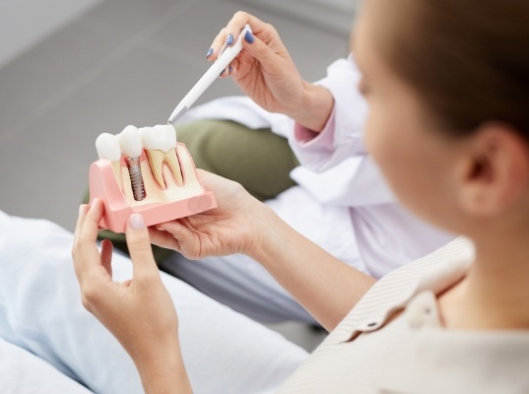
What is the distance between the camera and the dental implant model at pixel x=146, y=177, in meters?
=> approximately 0.903 m
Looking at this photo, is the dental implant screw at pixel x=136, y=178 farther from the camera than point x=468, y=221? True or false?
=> true
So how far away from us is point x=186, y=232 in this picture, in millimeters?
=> approximately 896 mm
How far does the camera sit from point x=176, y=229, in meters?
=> approximately 0.890 m
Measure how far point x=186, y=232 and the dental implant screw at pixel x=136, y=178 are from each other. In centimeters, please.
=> approximately 6.0 cm
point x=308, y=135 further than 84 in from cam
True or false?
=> false
